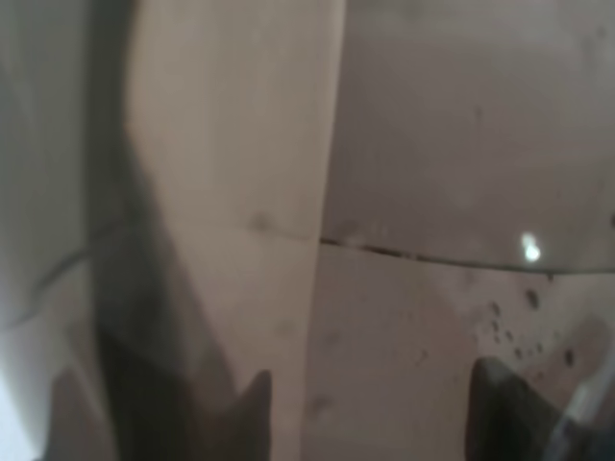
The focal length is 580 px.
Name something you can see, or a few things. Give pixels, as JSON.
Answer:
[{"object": "bottle wall", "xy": [317, 221]}]

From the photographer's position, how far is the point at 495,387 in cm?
10.6
